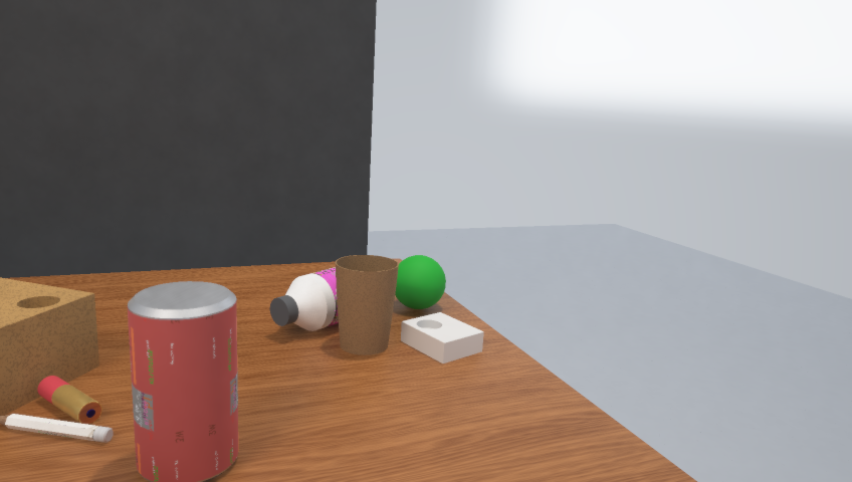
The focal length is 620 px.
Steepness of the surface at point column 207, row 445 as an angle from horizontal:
90°
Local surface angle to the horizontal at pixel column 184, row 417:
90°
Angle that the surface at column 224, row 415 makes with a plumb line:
0°
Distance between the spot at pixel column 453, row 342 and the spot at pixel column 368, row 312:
0.090 meters
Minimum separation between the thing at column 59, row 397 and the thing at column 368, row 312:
0.224 meters
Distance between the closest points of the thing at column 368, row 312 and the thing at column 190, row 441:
0.176 meters
